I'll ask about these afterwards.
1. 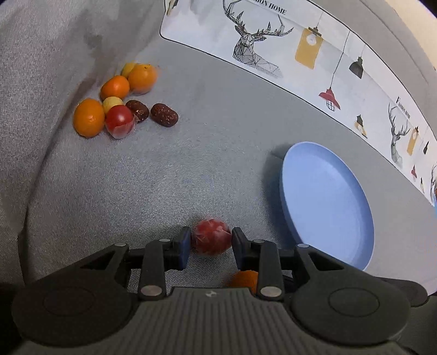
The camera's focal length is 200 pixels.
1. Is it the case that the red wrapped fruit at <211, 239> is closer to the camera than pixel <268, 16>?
yes
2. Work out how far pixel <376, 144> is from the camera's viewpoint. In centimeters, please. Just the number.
47.2
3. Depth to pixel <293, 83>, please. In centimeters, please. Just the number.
40.8
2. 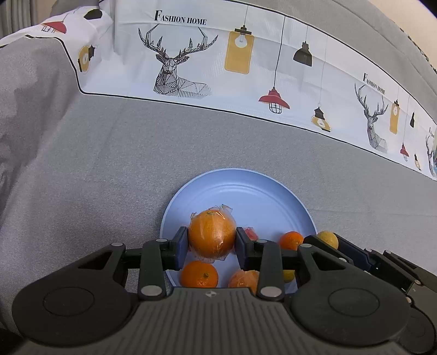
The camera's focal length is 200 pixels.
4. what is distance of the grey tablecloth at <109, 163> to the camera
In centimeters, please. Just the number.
26.4
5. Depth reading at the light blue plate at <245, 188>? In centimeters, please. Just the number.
27.7
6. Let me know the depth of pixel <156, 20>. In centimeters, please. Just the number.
35.2
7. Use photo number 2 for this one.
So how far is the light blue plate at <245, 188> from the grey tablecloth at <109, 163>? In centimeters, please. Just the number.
19.8
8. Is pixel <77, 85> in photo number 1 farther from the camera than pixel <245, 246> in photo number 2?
yes
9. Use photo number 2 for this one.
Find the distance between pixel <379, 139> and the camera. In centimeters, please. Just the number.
48.8
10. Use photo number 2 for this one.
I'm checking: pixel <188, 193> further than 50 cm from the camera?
no
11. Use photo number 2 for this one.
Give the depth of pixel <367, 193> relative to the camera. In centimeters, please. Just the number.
34.9
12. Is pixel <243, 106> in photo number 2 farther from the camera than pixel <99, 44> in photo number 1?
yes
